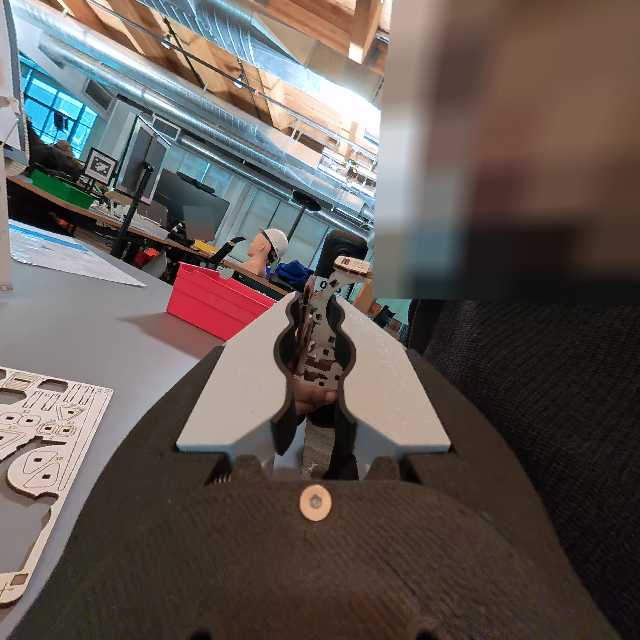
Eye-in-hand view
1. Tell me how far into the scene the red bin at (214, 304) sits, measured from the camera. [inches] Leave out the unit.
21
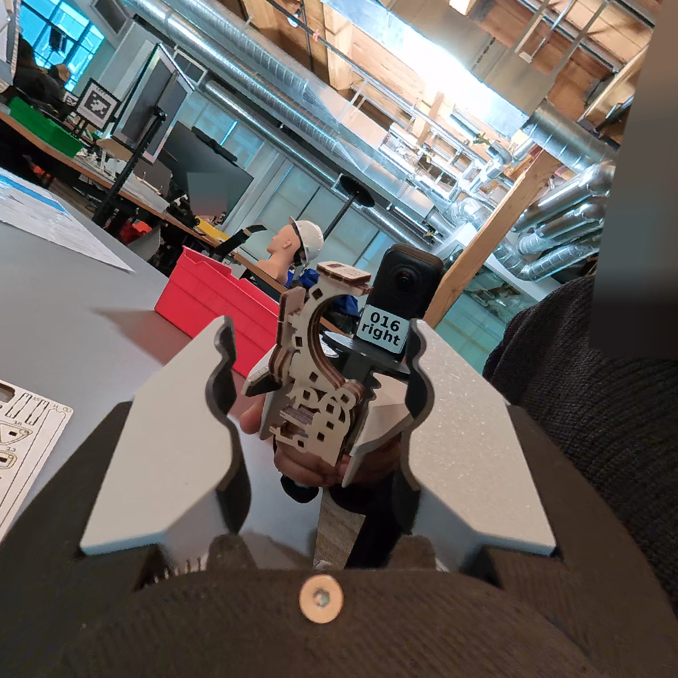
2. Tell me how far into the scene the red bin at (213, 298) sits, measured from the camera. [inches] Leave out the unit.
20
